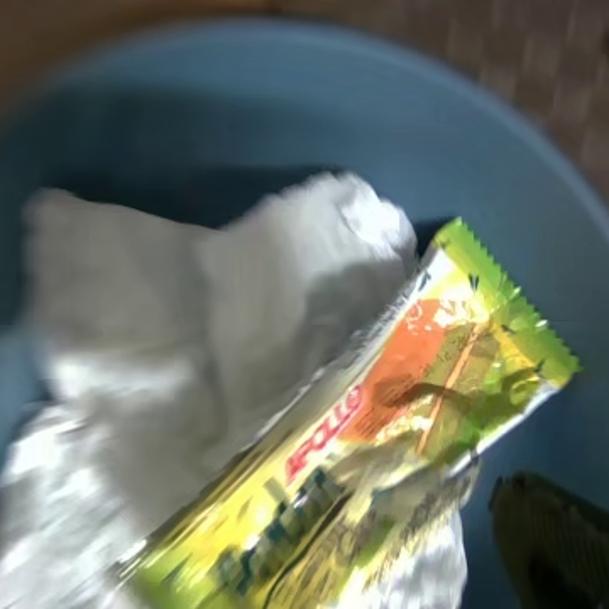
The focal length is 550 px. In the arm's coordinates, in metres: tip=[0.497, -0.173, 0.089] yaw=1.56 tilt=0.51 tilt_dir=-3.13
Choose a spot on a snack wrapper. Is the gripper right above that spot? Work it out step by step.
Snack wrapper: at (293, 535)
Where the gripper would land: (230, 448)
Offset right in the image ≈ 0.016 m
Offset up in the image ≈ -0.022 m
Image right, in the arm's axes = (cos(yaw), sin(yaw)) = (cos(1.56), sin(1.56)) = (0.011, 1.000)
Image up, in the arm's axes = (-sin(yaw), cos(yaw)) = (-1.000, 0.011)
Move = offset right · image right + offset up · image up = 0.016 · (0.011, 1.000) + (-0.022) · (-1.000, 0.011) = (0.022, 0.016) m
Target = tip + move = (0.497, -0.173) + (0.022, 0.016) = (0.519, -0.157) m
Length of the move = √(0.022² + 0.016²) = 0.027 m
Lined up (within 0.02 m)? 0.027 ≥ 0.02, so no
